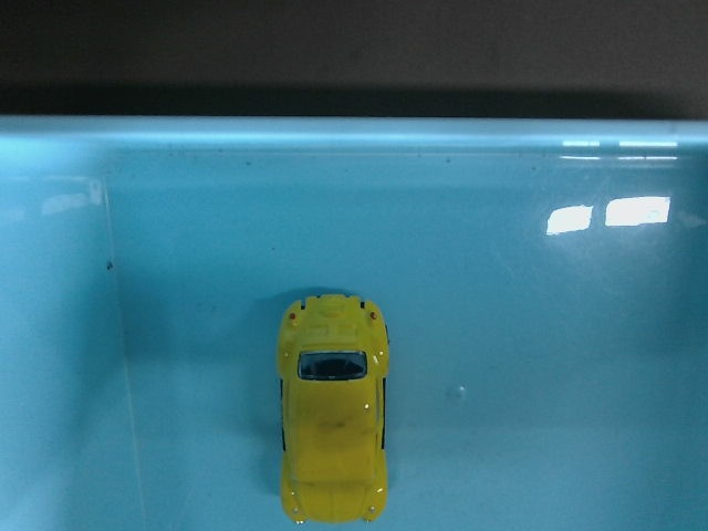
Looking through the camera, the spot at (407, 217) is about 22 centimetres away.
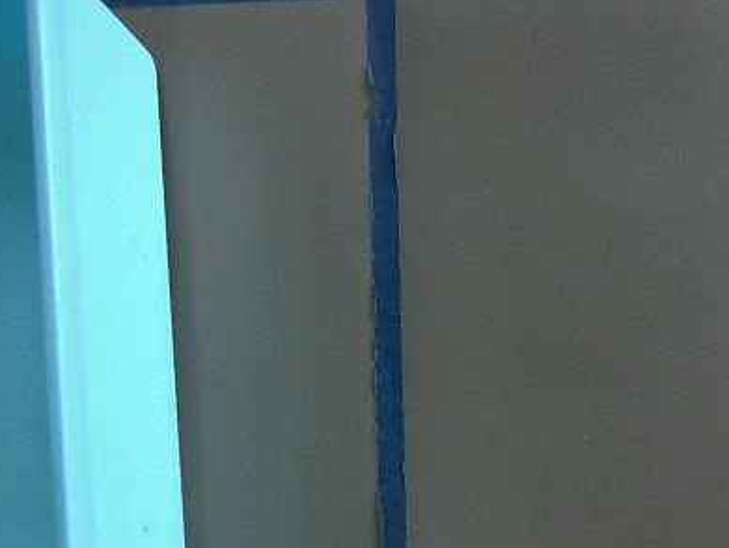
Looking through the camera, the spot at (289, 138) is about 31 centimetres away.
